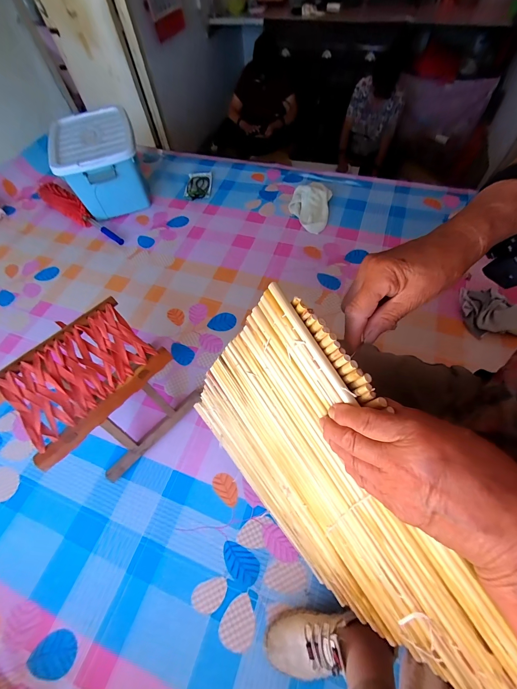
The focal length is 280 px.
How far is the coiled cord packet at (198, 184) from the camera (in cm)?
124.8
